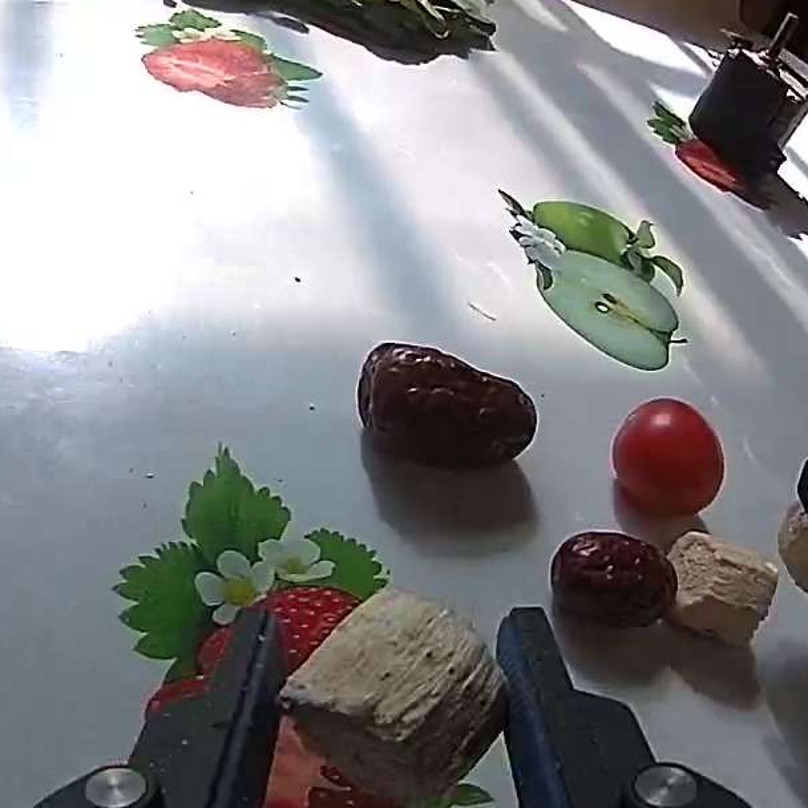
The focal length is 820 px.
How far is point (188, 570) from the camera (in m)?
0.165
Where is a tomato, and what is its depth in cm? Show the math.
Position in the image: (667, 455)
Edges: (656, 399), (677, 517)
Apparent size = √((677 − 656)² + (517 − 399)²) = 120 px
Real size ≈ 3.2 cm
Depth = focal length × real size / apparent size = 820 × 3.2 / 120 = 21.9 cm
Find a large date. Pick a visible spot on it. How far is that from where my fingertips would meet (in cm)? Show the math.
Where the fingertips would meet: at (390, 630), depth ≈ 13.1 cm
Large date: at (447, 407), depth ≈ 18.9 cm
Ahead = object depth − fingertip depth = 18.9 − 13.1 = 5.8 cm
Right of the fingertips ≈ 1.3 cm
Down from the fingertips ≈ -3.7 cm
Distance = √(ahead² + right² + down²) = √(5.8² + 1.3² + (-3.7)²) = 7.0 cm
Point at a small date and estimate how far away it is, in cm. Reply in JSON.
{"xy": [615, 580], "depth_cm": 17.8}
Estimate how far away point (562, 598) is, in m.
0.184
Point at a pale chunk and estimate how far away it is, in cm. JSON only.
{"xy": [395, 697], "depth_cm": 10.1}
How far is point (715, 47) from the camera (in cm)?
55.6
